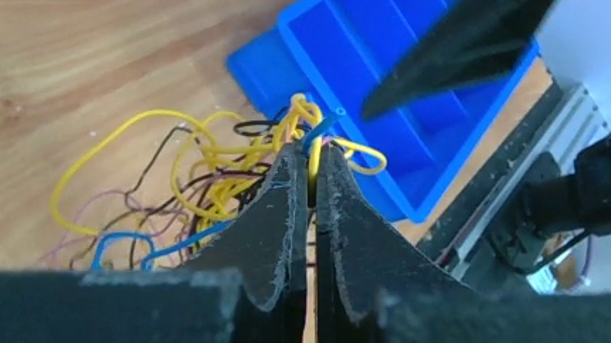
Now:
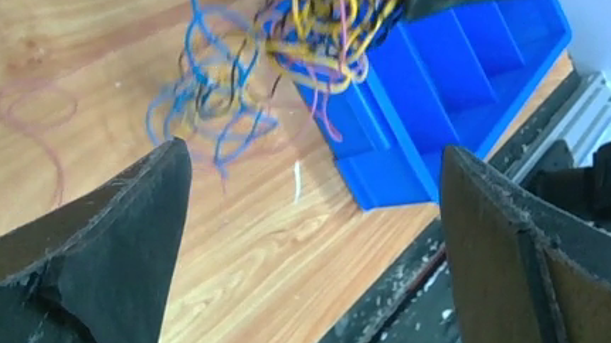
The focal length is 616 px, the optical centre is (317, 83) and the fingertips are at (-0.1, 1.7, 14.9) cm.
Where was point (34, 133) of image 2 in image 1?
[16, 185]
